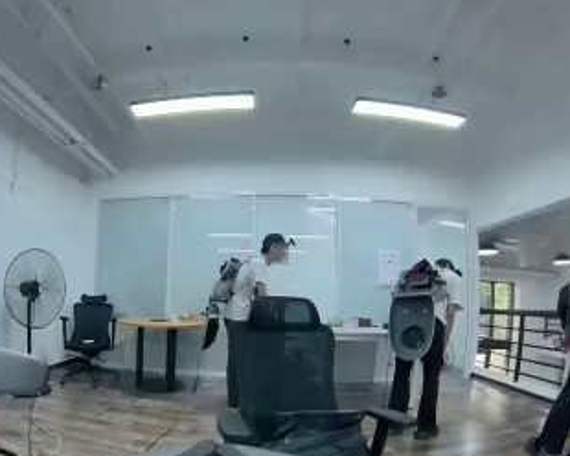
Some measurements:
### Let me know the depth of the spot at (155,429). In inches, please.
60.0 in

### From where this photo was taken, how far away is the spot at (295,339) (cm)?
126.9 cm

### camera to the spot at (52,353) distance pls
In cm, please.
229.2 cm

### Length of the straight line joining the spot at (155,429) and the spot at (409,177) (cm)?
435.9 cm

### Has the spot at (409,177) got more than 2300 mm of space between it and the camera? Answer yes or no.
yes

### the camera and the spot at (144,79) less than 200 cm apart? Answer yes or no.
no

